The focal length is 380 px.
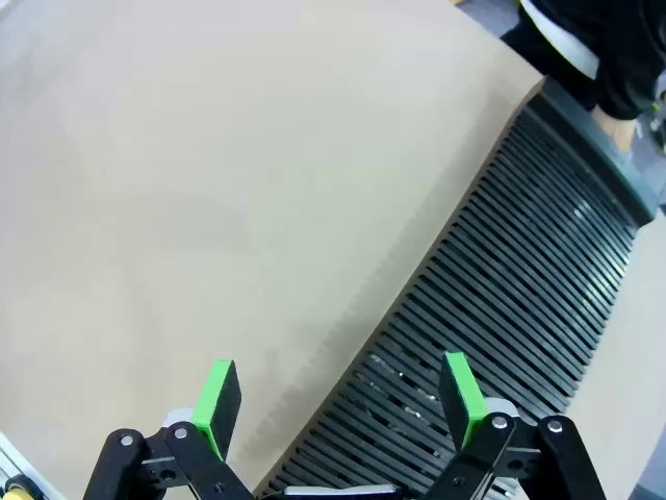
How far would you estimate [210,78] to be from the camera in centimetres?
27.4

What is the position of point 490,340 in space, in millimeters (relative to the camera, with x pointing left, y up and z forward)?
(-112, -58, 248)

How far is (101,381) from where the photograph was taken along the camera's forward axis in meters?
0.225

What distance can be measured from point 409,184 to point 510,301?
0.382 feet

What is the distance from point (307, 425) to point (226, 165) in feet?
0.630

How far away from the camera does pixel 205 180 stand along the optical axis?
0.260m

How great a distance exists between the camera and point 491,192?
265mm

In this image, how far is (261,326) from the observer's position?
24.9 cm

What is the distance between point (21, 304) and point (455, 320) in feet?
1.084

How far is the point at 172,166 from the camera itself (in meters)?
0.258

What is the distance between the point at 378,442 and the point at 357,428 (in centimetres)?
1.7

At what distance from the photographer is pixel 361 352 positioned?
245 mm

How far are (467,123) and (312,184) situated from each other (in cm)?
15.0

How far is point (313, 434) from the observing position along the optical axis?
22.5 centimetres

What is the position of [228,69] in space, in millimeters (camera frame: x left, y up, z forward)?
(87, 157, 278)

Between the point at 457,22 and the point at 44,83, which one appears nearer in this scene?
the point at 44,83

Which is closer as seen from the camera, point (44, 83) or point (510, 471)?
point (510, 471)

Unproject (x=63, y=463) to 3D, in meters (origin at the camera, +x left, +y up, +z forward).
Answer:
(0.210, -0.159, 0.207)

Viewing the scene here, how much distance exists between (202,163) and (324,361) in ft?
0.552

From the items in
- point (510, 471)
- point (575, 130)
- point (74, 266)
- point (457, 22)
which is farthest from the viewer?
point (457, 22)

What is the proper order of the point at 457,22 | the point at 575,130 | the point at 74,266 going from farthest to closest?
the point at 457,22 > the point at 575,130 > the point at 74,266

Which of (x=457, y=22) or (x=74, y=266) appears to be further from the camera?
(x=457, y=22)

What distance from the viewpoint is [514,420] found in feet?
0.293
